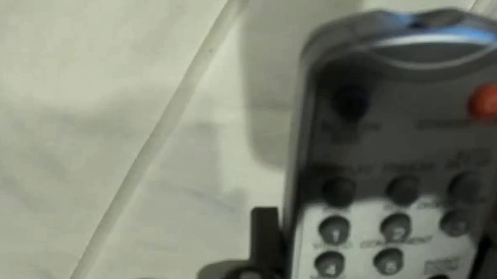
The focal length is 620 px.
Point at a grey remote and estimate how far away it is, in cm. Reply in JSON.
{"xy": [408, 137], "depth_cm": 13.0}
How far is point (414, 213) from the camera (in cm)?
14.1
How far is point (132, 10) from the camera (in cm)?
25.7
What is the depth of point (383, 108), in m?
0.126
